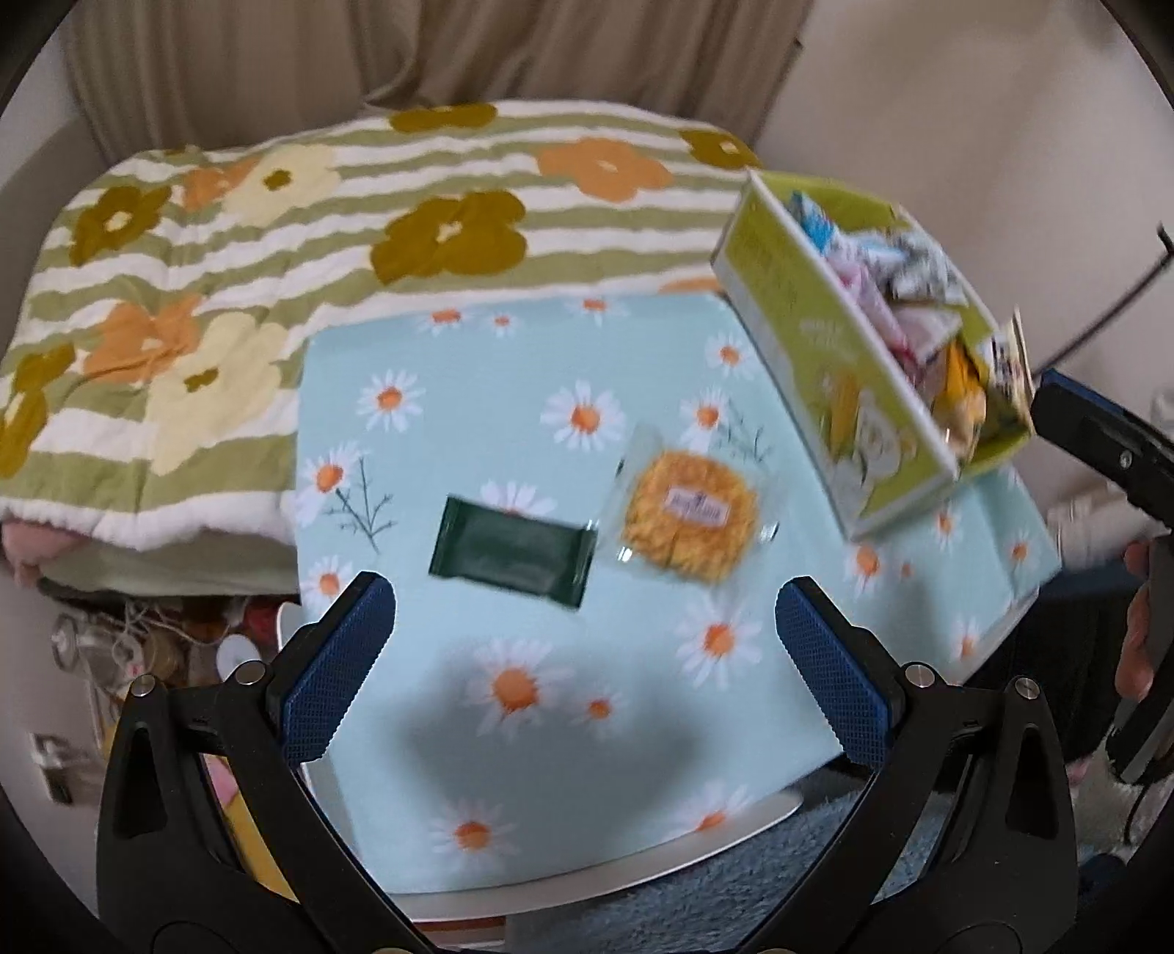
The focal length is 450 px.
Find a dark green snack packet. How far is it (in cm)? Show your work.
Location: (514, 551)
Endpoints: (437, 534), (589, 570)
Apparent size = sqrt((589 - 437)^2 + (570 - 534)^2) = 156 px
Physical size ≈ 9.8 cm
Depth = focal length * physical size / apparent size = 450 * 9.8 / 156 = 28.3 cm
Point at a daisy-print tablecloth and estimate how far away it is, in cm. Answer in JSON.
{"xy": [514, 368], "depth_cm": 34.2}
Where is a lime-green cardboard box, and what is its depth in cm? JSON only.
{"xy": [808, 346], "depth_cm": 32.4}
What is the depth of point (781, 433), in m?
0.359
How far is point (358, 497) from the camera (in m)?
0.272
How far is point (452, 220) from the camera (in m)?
0.681
